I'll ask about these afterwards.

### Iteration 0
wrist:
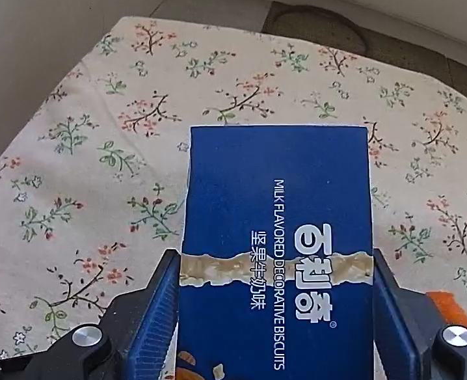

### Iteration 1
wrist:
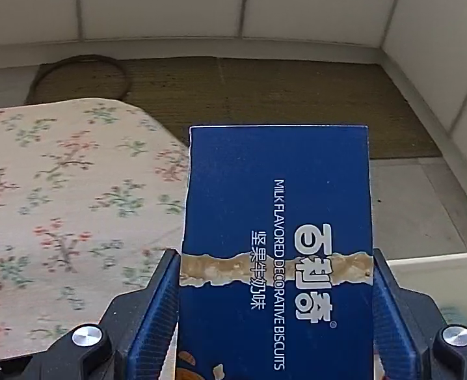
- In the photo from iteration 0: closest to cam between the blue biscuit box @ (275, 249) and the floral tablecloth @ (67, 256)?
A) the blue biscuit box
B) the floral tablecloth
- A
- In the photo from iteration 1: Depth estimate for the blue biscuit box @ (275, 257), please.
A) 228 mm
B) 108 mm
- B
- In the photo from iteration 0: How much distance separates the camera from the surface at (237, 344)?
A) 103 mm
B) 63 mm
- A
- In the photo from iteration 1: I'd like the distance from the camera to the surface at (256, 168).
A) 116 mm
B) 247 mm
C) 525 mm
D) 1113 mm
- A
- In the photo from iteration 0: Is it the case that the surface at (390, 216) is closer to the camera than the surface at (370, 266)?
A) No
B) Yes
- A
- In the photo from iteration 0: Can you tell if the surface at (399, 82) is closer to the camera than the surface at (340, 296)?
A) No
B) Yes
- A
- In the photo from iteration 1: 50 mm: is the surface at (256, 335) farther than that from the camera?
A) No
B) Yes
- B
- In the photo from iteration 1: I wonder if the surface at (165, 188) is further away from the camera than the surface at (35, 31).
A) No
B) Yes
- A
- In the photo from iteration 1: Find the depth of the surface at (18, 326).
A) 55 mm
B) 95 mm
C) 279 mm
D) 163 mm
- C
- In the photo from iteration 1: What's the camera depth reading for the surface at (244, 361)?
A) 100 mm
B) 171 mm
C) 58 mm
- A
